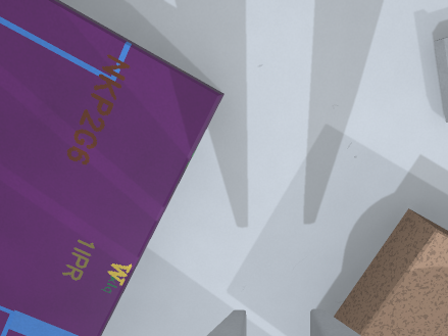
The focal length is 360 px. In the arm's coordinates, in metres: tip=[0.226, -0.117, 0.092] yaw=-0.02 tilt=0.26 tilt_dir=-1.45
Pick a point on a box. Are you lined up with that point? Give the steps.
Box: at (440, 310)
Spot straight below the gripper: (271, 281)
Offset right in the image ≈ 0.065 m
Offset up in the image ≈ 0.000 m
Image right, in the arm's axes = (cos(yaw), sin(yaw)) = (cos(-0.02), sin(-0.02)) = (1.000, -0.020)
Image up, in the arm's axes = (-sin(yaw), cos(yaw)) = (0.020, 1.000)
Move = offset right * image right + offset up * image up = 0.065 * (1.000, -0.020) + 0.000 * (0.020, 1.000) = (0.065, -0.001) m
New position = tip + move = (0.226, -0.117) + (0.065, -0.001) = (0.291, -0.118) m
Distance to move = sqrt(0.065^2 + (-0.001)^2) = 0.065 m
Lined up (within 0.02 m)? 0.065 >= 0.02, so no
